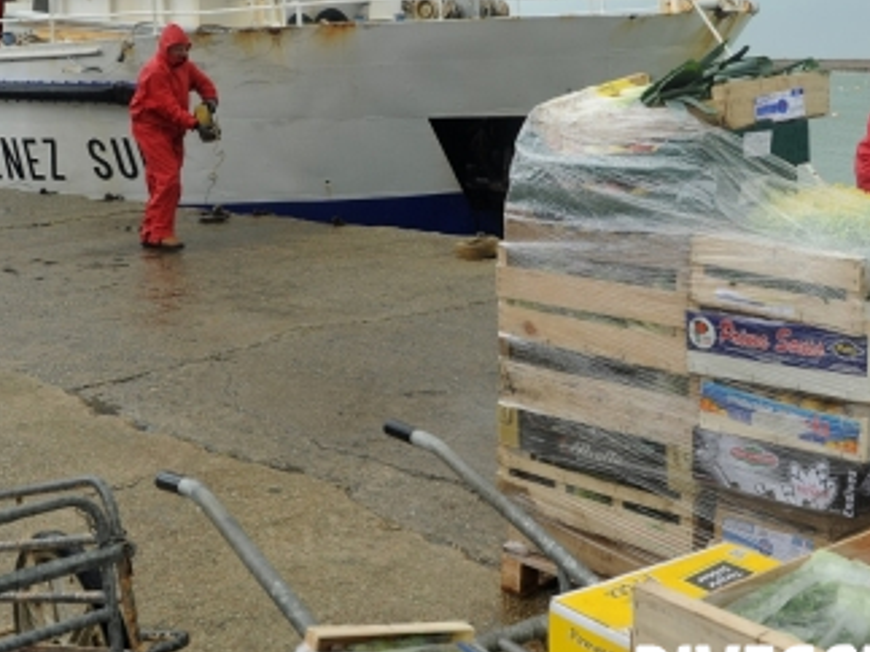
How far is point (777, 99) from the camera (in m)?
3.533
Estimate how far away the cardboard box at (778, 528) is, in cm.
286.7
